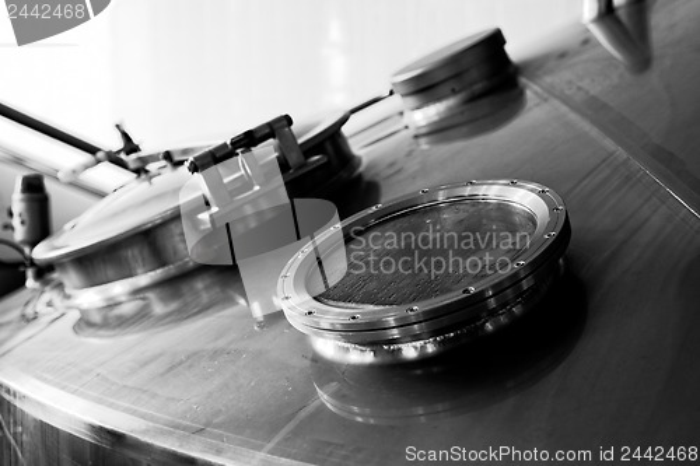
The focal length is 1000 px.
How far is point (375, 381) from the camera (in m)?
0.994
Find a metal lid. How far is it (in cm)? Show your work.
Location: (147, 203)
Edges: (32, 253), (346, 116)
Size in pixels = sqrt((346 - 32)^2 + (253 - 116)^2) = 343 px
Actual size ≈ 47.6 cm
Distance from the camera = focal length * actual size / size in pixels = 1000 * 47.6 / 343 = 138.8 cm
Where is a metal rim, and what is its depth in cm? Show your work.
Location: (172, 210)
Edges: (35, 258), (349, 115)
Size in pixels = sqrt((349 - 35)^2 + (258 - 115)^2) = 345 px
Actual size ≈ 48.4 cm
Distance from the camera = focal length * actual size / size in pixels = 1000 * 48.4 / 345 = 140.3 cm
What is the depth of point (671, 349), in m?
0.925
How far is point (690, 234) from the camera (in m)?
1.037
